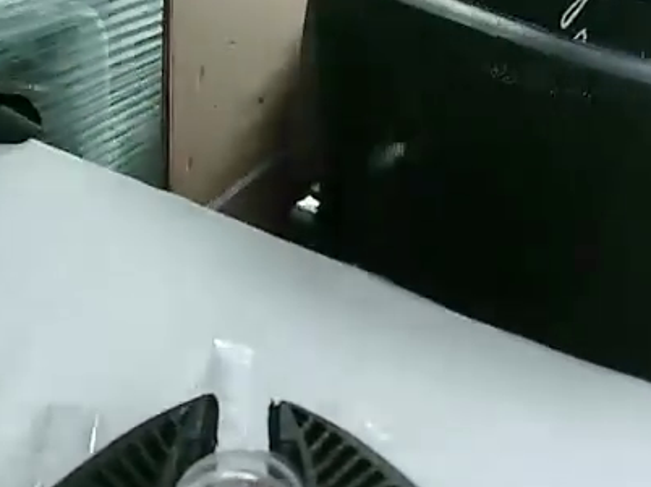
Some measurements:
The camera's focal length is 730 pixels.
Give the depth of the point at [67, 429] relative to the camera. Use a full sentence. The camera is separated from the point at [67, 429] by 16.2 inches.
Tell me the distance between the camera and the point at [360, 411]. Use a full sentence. The camera sees the point at [360, 411] at a depth of 18.4 inches.
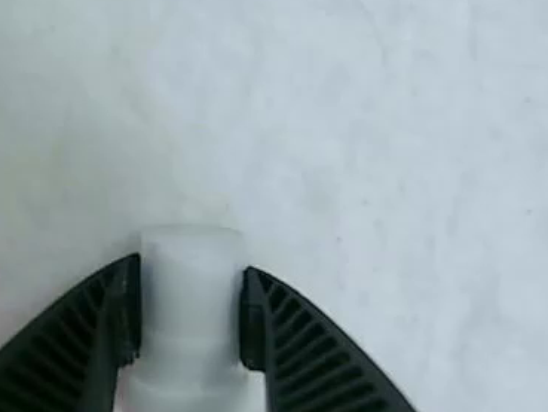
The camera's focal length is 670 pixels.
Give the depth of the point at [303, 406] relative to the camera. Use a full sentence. The camera is separated from the point at [303, 406] by 3.9 inches.
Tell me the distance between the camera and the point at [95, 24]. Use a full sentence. The camera sees the point at [95, 24] at a depth of 5.6 inches.
